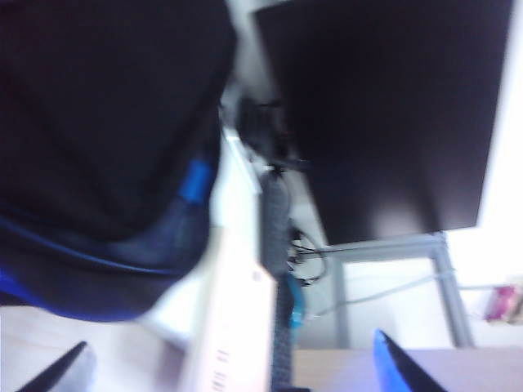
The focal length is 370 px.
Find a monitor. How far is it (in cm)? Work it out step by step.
Location: (384, 114)
Edge pixels: (286, 122), (493, 122)
Span in pixels = 493 - 286 = 207 px
Physical span ~ 32.1 cm
Depth = focal length * physical span / span in pixels = 370 * 32.1 / 207 = 57.4 cm
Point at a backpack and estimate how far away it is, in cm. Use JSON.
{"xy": [106, 139], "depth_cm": 20.4}
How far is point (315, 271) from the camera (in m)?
1.01
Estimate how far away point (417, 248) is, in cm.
101.1
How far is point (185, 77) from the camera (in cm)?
29.5
